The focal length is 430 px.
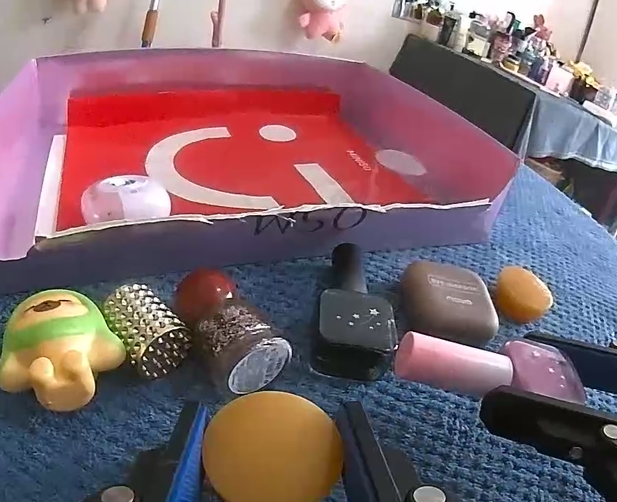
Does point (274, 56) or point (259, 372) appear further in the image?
point (274, 56)

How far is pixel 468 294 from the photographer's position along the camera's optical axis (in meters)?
0.196

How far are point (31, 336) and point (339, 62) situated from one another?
36.1cm

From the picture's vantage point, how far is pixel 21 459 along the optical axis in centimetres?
9.8

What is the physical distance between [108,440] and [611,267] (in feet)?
1.248

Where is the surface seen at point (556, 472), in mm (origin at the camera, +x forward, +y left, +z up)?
(140, -107, -87)

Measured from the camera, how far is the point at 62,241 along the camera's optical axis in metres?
0.142

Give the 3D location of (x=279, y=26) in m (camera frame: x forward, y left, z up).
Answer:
(1.251, 0.079, 0.730)

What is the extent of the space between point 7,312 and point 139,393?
7.1 centimetres

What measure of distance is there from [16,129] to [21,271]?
125 mm

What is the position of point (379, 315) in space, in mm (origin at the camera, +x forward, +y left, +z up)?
(171, -29, -26)

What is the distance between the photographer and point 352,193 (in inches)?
11.14

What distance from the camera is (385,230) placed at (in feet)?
0.740

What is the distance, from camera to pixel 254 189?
263 millimetres

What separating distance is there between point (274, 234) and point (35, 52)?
120.6 cm

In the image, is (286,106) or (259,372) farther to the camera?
(286,106)

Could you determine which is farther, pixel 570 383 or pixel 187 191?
pixel 187 191

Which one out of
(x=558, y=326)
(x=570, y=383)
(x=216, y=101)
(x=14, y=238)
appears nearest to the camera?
(x=570, y=383)

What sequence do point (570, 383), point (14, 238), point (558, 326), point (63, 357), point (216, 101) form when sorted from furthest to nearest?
point (216, 101), point (558, 326), point (14, 238), point (570, 383), point (63, 357)

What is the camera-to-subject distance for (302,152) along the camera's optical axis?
0.324 metres

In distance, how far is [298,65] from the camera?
0.379m

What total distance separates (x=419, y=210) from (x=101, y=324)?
0.550ft

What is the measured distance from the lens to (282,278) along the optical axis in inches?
7.83
